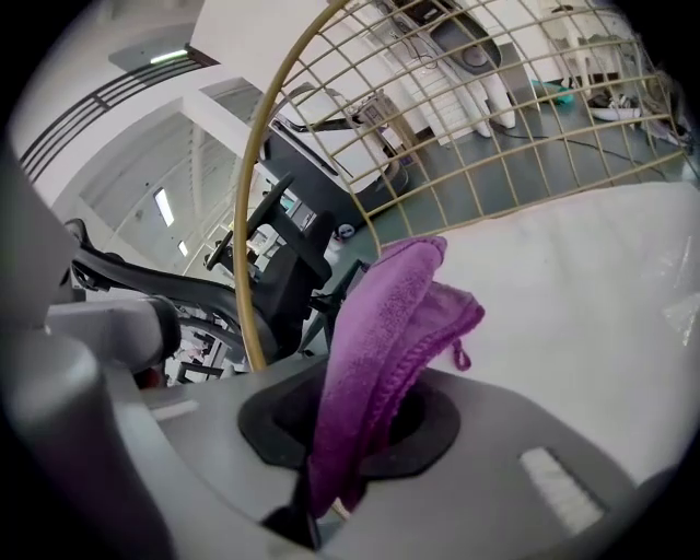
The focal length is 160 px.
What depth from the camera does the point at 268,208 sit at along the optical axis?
359 mm

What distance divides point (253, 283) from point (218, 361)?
2.947 feet

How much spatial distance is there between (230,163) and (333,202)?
4.745 meters

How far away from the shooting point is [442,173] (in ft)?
3.134

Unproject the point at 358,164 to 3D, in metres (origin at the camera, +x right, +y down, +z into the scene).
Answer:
(0.029, -0.725, 0.949)

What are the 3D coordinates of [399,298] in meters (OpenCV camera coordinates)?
(0.020, 0.009, 0.071)

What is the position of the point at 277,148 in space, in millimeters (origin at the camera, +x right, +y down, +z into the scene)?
(-510, -858, 881)

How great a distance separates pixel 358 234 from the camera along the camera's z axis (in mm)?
1293

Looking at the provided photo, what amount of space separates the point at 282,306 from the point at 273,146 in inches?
43.44

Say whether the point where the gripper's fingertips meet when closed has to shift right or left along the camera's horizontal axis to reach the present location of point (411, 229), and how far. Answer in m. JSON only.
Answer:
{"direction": "right", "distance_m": 0.335}

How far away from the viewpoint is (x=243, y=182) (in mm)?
139

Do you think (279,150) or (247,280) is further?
(279,150)

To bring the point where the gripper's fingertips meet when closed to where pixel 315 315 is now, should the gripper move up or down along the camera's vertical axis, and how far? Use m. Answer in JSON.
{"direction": "down", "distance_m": 0.150}

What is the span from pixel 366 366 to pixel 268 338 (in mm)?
400

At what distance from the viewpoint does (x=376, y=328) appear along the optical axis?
0.066 meters

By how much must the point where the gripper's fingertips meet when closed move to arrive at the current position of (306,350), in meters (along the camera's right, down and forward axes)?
(-0.270, 0.384, 0.803)

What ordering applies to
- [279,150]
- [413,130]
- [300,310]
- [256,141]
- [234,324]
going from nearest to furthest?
[256,141]
[234,324]
[300,310]
[279,150]
[413,130]

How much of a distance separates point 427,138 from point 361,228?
140.5cm

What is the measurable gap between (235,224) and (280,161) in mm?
1172

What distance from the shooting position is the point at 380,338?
6.4 centimetres

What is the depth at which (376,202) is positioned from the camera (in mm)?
1116

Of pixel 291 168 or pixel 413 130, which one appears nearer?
pixel 291 168

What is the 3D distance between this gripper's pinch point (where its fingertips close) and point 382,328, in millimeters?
55

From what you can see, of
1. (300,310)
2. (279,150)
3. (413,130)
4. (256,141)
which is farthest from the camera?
(413,130)

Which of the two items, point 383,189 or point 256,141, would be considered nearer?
point 256,141

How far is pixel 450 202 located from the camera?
2.623ft

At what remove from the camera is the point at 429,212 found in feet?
2.804
